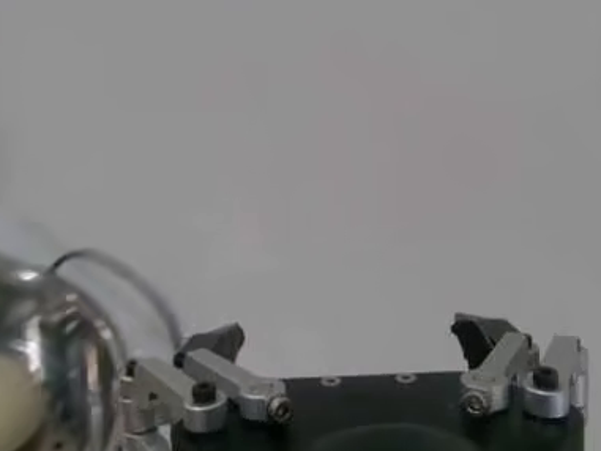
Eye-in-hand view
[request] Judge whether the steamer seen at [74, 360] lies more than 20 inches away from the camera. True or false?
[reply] false
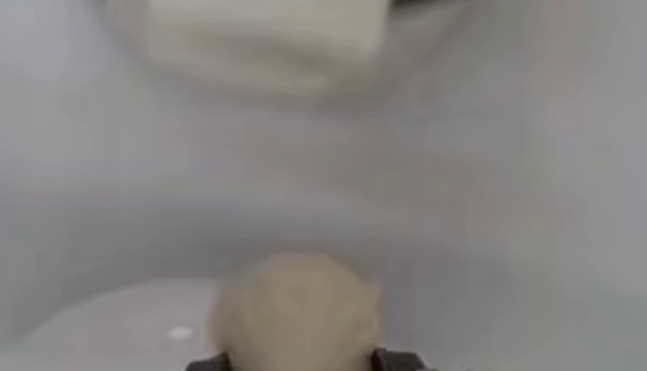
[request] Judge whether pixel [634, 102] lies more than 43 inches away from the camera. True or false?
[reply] false
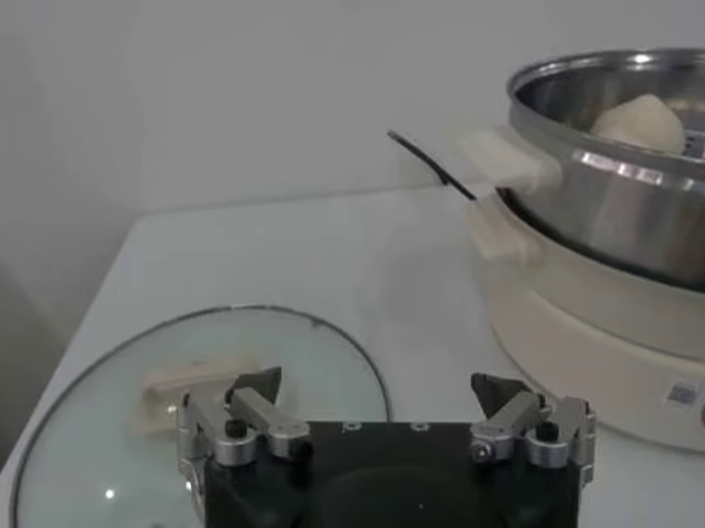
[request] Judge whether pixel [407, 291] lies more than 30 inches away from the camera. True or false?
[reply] false
